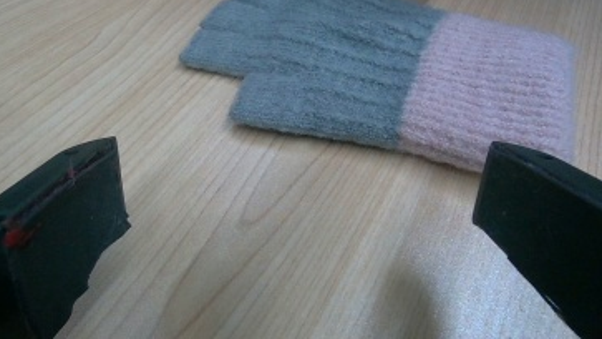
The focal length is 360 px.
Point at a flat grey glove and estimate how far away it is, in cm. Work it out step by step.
Pixel: (345, 82)
Edges: (198, 31), (572, 105)
Apparent size = √((572 - 198)² + (105 - 31)²) = 381 px
Real size ≈ 15.8 cm
Distance = focal length · real size / apparent size = 360 · 15.8 / 381 = 14.9 cm
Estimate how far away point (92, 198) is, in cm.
7.6
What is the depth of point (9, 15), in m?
0.21
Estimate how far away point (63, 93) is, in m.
0.17
